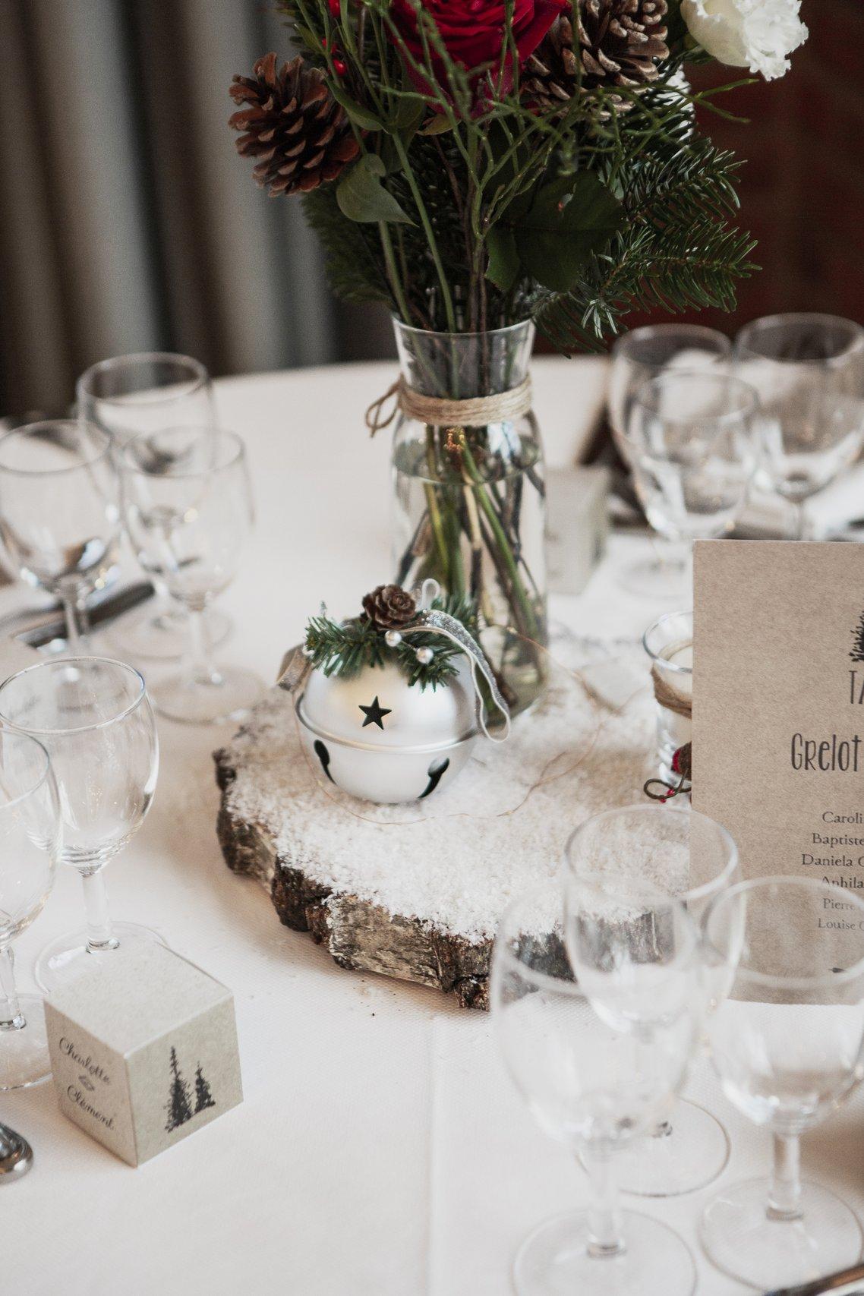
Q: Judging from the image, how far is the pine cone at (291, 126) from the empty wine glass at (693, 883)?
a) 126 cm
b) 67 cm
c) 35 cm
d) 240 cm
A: c)
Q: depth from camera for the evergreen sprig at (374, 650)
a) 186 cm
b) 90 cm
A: b)
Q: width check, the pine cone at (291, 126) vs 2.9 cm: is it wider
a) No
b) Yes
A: b)
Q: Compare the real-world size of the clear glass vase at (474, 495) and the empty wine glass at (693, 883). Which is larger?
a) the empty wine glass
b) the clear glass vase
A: b)
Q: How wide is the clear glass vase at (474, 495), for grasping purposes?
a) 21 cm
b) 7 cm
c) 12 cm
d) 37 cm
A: b)
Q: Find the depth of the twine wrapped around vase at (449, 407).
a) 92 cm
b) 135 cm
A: a)
